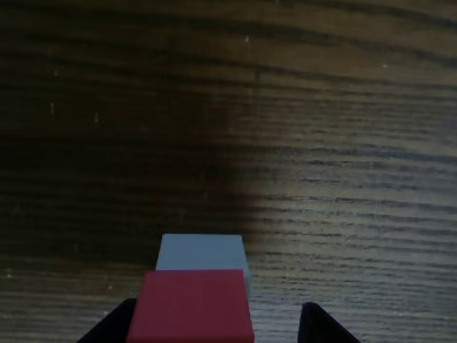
How far in front of the tool tip does the grey cube at (200, 254) sit along the gripper's pointing direction, ignoring sideways offset?
=> 0.018 m.
Sideways, where's the grey cube at (200, 254) compared to the fingertips?
=> Left by 0.006 m.
What's the depth to the red cube at (189, 331)?
[A] 0.023 m
[B] 0.123 m
[C] 0.041 m
[D] 0.071 m
=> [D]
To get my fingers lined up with the red cube at (189, 331), which way and how far do I move sideways?
=> Left by 0.005 m.
vertical gripper-frame offset to the grey cube at (200, 254)?
=> Up by 0.008 m.
